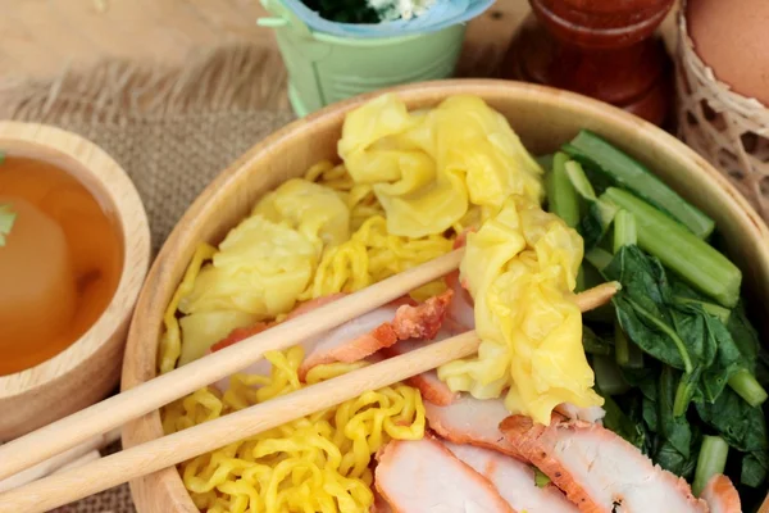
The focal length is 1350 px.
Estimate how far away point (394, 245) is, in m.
0.397
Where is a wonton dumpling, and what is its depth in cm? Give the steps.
Position in the image: (526, 314)
Opposite edges: (518, 196), (536, 420)
Size in the image = sqrt((536 - 518)^2 + (420 - 196)^2) = 225 px
Physical size ≈ 5.9 cm
Distance from the camera = focal length * physical size / size in the image = 1350 * 5.9 / 225 = 35.4 cm
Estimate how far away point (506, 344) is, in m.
0.356
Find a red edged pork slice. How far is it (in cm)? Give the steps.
Position in the image: (377, 331)
Opposite edges: (299, 368), (450, 302)
Size in the image = sqrt((450 - 299)^2 + (368 - 302)^2) = 165 px
Physical size ≈ 4.5 cm
Distance from the camera = focal length * physical size / size in the image = 1350 * 4.5 / 165 = 36.8 cm
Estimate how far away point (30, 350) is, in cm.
39.9
